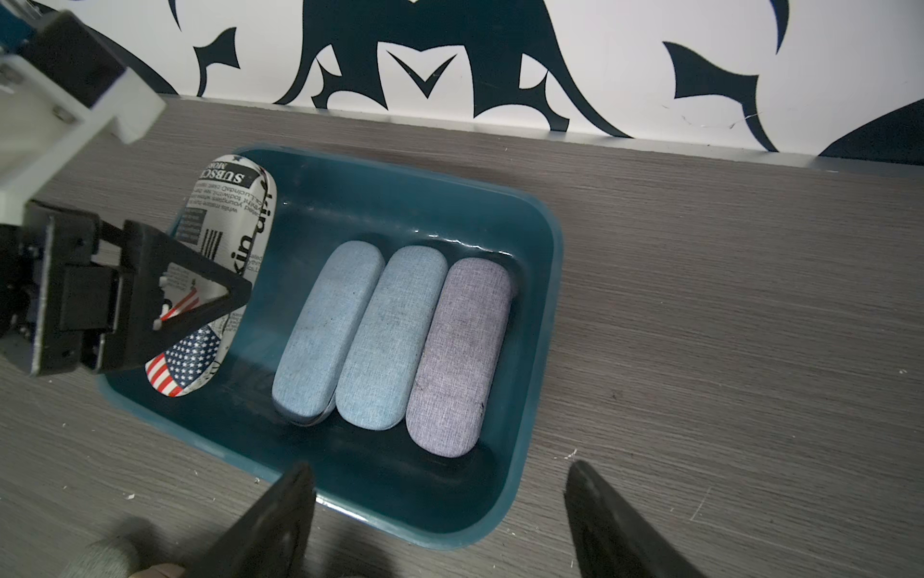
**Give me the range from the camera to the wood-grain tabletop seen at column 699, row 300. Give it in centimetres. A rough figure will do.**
Close to 29 centimetres.

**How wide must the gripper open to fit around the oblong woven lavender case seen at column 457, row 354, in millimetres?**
About 58 millimetres, judging by the image.

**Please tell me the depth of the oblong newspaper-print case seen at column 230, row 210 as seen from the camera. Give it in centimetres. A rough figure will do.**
24 centimetres, roughly.

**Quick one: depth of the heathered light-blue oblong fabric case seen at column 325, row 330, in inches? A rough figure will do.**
It's about 11 inches away.

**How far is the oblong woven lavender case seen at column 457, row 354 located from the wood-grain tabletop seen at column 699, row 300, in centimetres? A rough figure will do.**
Somewhere around 23 centimetres.

